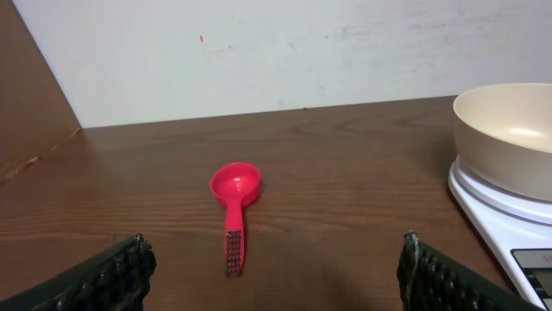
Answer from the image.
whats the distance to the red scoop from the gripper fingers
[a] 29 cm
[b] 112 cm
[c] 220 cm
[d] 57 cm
[a] 29 cm
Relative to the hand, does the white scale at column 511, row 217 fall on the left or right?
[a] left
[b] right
[b] right
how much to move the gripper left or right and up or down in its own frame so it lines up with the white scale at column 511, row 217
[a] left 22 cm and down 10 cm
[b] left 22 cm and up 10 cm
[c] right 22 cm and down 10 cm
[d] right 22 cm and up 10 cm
[c] right 22 cm and down 10 cm
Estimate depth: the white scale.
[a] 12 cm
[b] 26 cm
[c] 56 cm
[b] 26 cm
